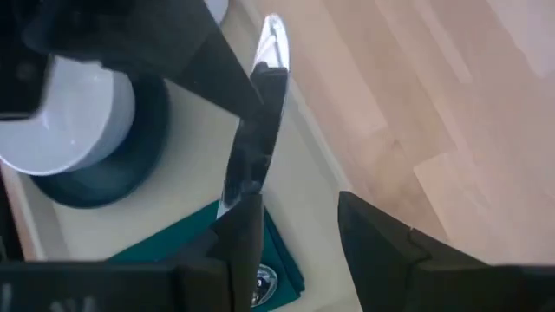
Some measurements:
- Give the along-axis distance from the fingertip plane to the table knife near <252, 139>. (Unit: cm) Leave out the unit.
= 3.0
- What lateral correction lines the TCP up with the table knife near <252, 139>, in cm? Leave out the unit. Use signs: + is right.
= -2.1
